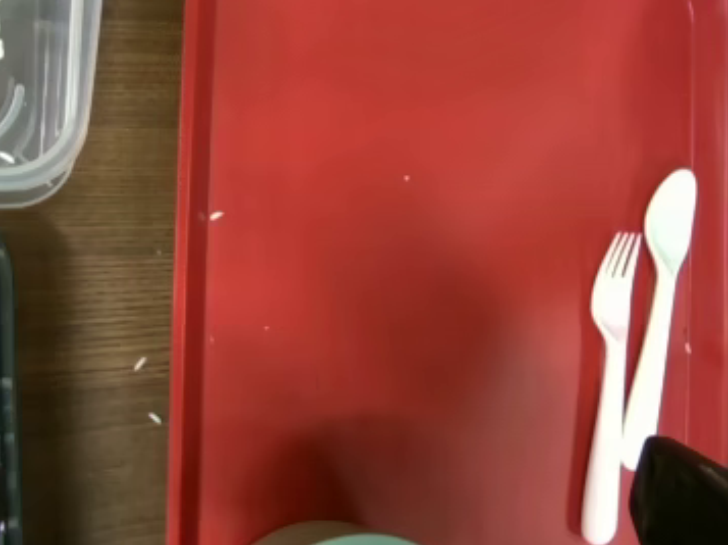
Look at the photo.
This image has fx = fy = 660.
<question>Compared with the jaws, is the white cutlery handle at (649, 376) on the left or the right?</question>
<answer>Right.</answer>
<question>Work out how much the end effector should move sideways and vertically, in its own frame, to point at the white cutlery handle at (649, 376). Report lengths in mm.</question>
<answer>172mm to the right, then 142mm down.</answer>
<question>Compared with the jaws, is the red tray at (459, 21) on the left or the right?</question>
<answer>Right.</answer>
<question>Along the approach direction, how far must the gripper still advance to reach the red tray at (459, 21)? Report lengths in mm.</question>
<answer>258mm.</answer>
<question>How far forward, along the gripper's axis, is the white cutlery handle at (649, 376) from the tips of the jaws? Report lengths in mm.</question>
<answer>204mm.</answer>
